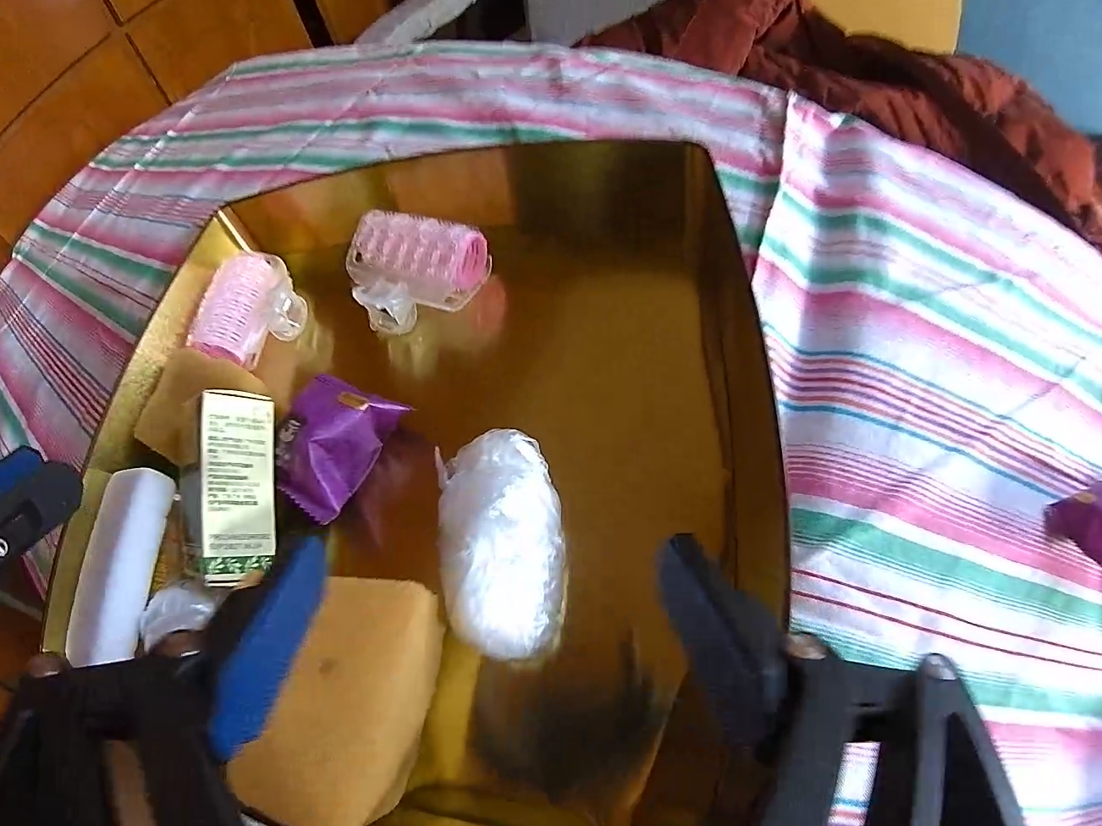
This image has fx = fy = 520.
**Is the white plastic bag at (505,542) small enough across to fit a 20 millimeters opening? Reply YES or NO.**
NO.

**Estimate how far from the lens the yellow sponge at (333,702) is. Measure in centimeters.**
11.8 centimeters.

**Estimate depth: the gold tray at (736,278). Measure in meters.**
0.169 meters.

